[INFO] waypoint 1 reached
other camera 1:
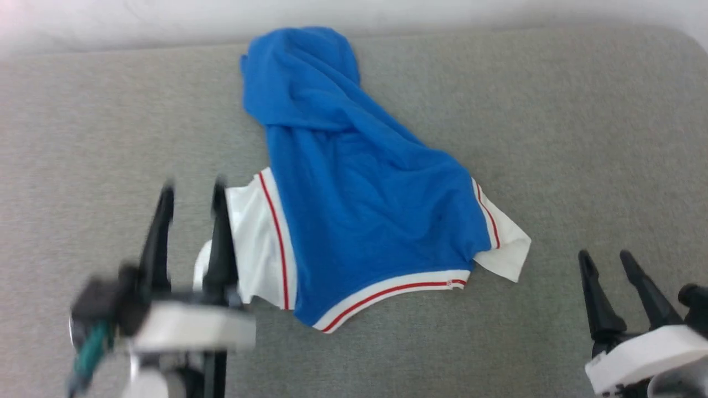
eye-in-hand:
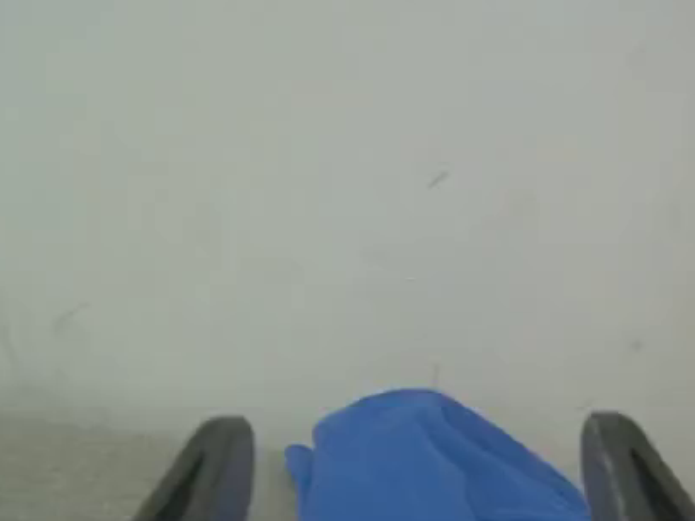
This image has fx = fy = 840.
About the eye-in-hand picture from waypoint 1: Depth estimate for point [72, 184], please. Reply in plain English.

Roughly 49.1cm.

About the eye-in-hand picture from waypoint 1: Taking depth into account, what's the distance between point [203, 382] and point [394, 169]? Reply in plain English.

That's roughly 18.1cm.

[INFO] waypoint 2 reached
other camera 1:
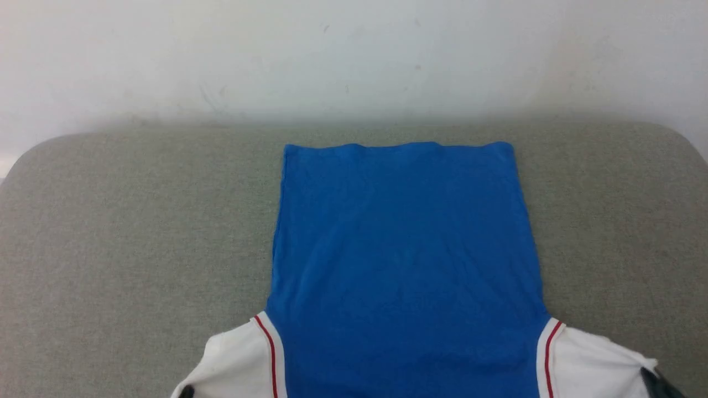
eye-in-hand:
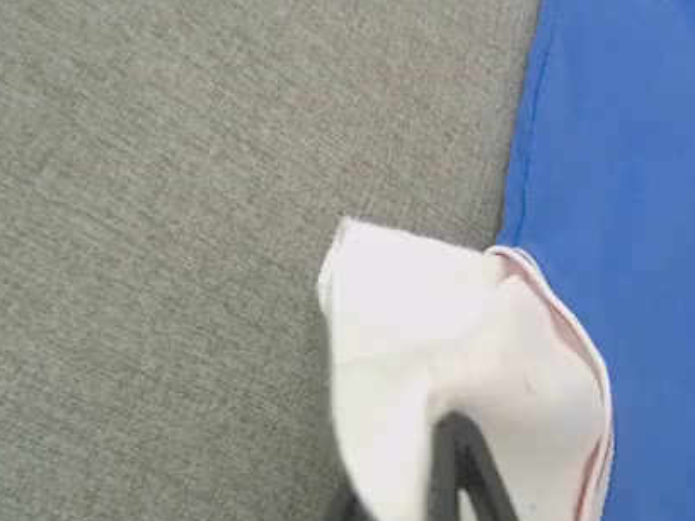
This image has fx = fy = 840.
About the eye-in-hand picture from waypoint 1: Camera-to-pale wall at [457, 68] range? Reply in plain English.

It's 46.2cm away.

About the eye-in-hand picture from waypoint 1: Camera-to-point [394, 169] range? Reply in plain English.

48.4cm.

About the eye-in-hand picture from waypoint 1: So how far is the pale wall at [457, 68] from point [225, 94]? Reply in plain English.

It comes to 12.5cm.

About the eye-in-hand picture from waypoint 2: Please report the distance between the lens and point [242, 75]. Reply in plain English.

24.3cm.

